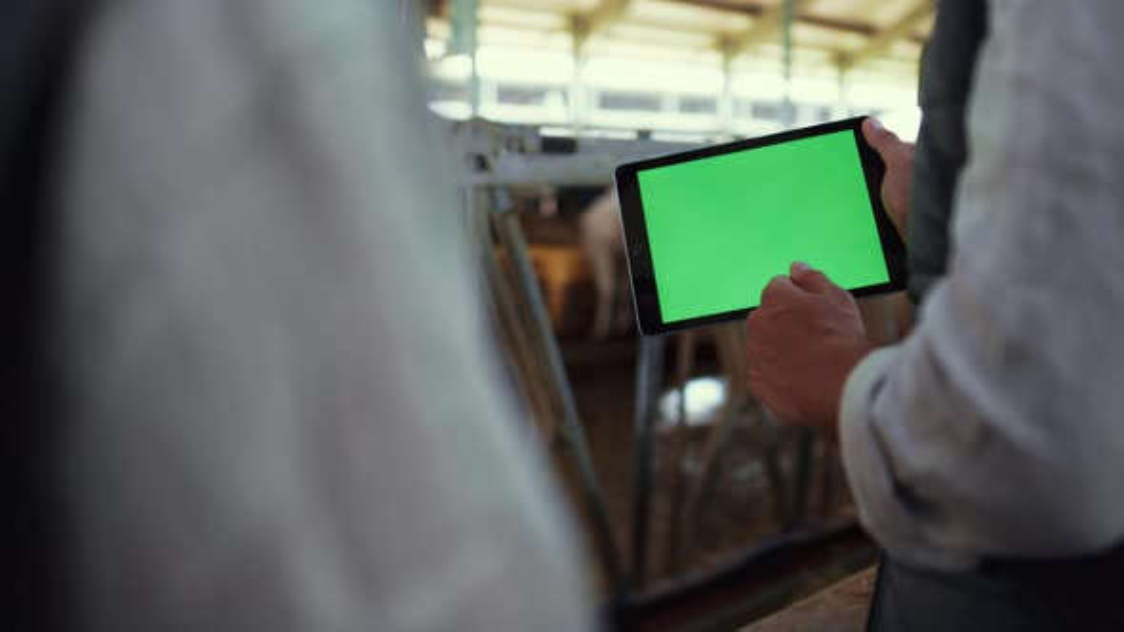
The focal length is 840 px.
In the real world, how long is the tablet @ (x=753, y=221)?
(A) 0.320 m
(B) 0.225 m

(B)

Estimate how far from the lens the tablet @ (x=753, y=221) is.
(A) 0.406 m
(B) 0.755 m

(B)

